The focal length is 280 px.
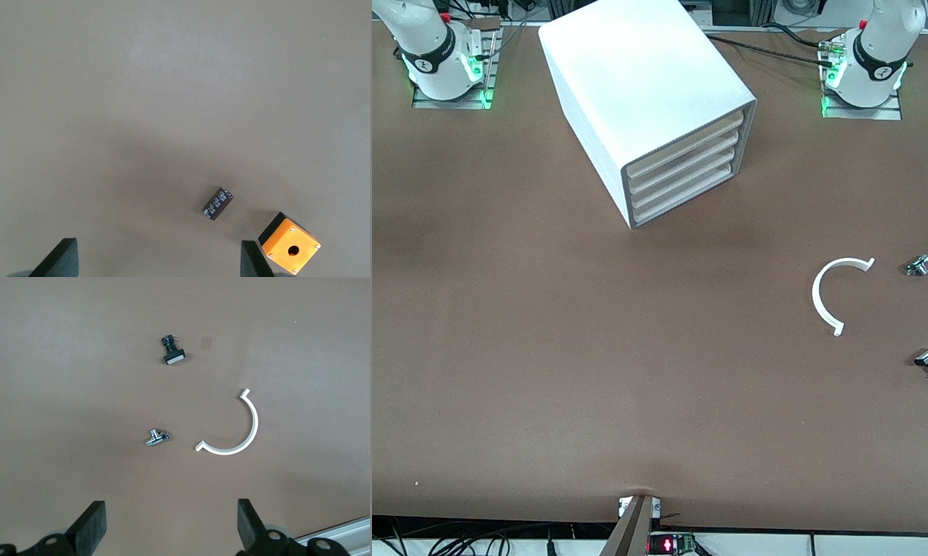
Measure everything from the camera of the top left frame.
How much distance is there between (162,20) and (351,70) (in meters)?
0.360

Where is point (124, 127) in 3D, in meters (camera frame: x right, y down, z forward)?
(-0.116, -0.021, 0.534)

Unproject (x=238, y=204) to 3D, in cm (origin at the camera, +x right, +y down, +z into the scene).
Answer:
(10.8, 13.4, 56.1)

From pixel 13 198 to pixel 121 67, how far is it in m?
0.348

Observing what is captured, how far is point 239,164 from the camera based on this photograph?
54.8 cm

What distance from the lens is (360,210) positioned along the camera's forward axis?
1.854 feet

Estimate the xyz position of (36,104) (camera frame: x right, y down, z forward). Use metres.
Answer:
(-0.284, -0.065, 0.526)

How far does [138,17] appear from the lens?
0.502m

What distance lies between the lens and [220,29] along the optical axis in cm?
50.7

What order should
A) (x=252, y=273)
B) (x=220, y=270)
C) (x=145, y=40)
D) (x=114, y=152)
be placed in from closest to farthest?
(x=252, y=273)
(x=145, y=40)
(x=114, y=152)
(x=220, y=270)

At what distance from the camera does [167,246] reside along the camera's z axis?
576 millimetres

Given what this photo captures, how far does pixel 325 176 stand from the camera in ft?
1.813

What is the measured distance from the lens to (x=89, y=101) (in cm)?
52.6

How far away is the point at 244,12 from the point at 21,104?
0.450 meters

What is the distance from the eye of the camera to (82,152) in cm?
54.2

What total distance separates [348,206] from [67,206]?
0.572 metres

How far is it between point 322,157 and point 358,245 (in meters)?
0.213

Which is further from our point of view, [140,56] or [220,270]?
[220,270]

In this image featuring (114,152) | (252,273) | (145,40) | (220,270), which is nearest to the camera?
(252,273)

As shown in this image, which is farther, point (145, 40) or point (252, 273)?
point (145, 40)

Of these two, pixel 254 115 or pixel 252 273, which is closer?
pixel 252 273

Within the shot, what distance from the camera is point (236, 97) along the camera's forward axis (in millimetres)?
527

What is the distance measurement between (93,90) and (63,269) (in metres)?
0.438
